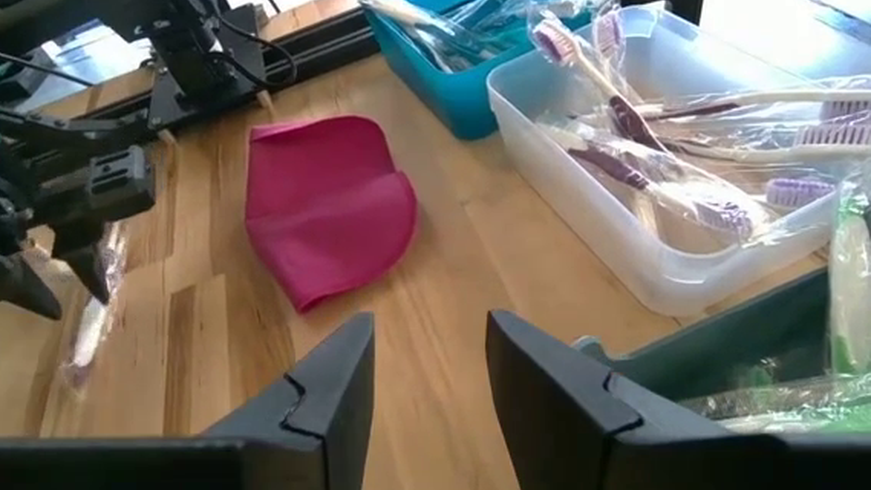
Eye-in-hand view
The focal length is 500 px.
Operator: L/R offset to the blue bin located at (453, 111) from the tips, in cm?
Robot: 3.5 cm right
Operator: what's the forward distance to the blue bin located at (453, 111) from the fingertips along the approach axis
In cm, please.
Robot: 28.5 cm
